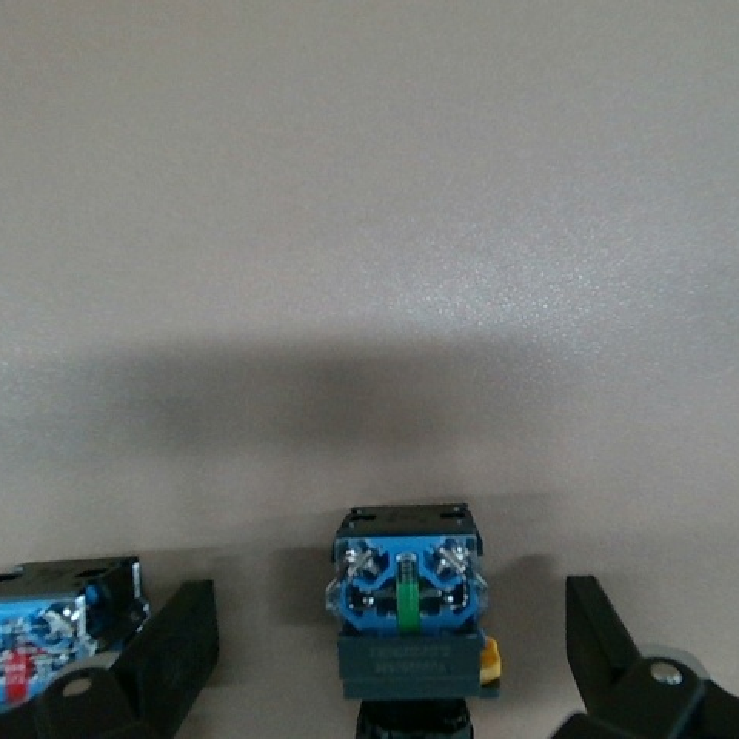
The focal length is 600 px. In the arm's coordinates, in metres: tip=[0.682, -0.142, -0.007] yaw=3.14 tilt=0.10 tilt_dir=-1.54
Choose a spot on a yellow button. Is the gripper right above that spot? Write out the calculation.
Yellow button: pixel (490, 662)
Going straight down, the gripper lands at: (390, 588)
Gap right in the image ≈ 0.026 m
Gap up in the image ≈ -0.012 m
Image right, in the arm's axes = (cos(yaw), sin(yaw)) = (cos(3.14), sin(3.14)) = (-1.000, 0.002)
Image up, in the arm's axes = (-sin(yaw), cos(yaw)) = (-0.002, -1.000)
Move = gap right × image right + gap up × image up = 0.026 × (-1.000, 0.002) + (-0.012) × (-0.002, -1.000) = (-0.026, 0.012) m
Target = tip + move = (0.682, -0.142) + (-0.026, 0.012) = (0.656, -0.130) m
Length of the move = √((-0.026)² + 0.012²) = 0.029 m
Lined up (within 0.02 m)? 0.029 ≥ 0.02, so no
